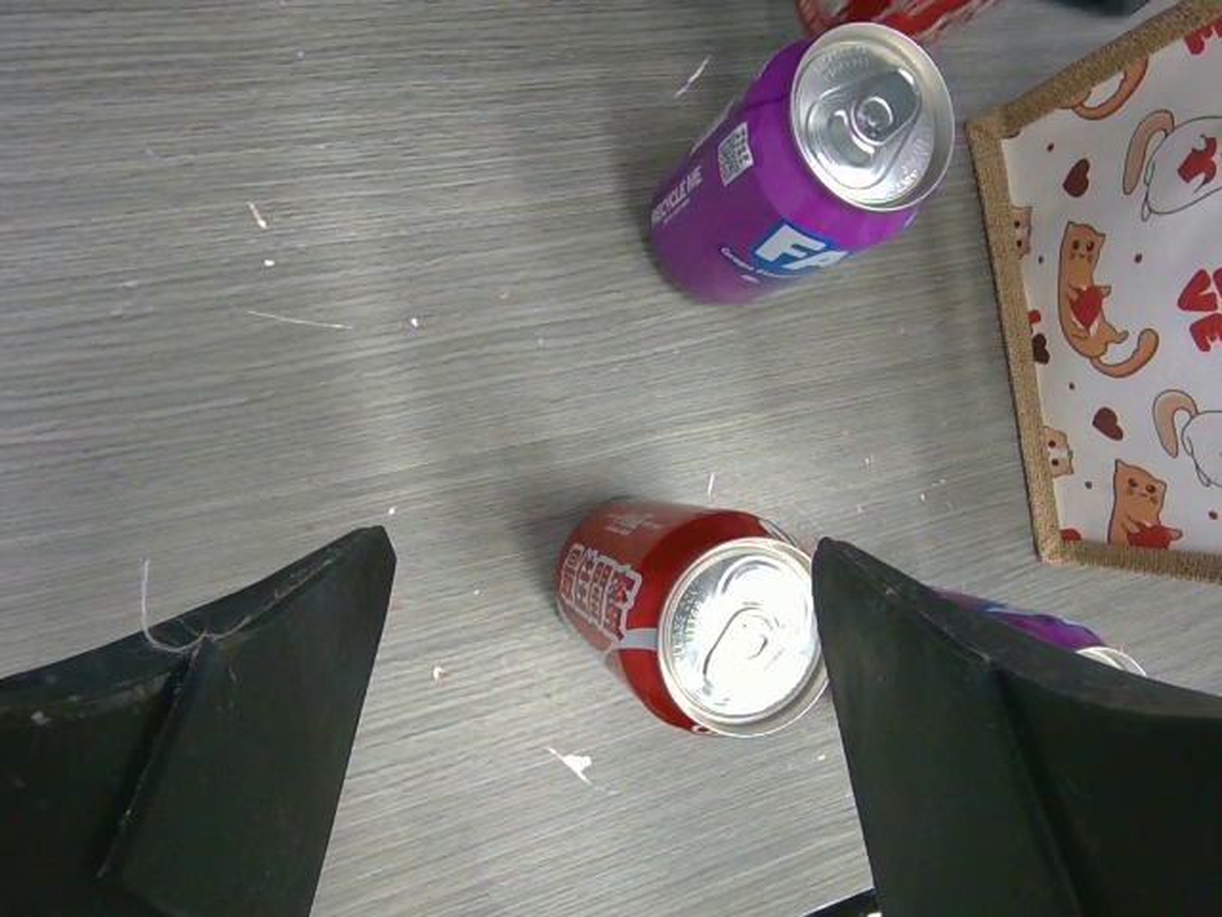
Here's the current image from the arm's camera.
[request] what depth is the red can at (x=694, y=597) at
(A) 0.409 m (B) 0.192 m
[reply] (B)
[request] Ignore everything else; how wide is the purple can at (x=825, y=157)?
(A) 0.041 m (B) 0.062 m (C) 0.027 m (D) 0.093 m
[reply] (B)
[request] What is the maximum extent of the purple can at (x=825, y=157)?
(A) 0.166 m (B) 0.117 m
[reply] (B)
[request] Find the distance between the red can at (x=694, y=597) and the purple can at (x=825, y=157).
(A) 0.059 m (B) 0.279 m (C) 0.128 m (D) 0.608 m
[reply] (C)
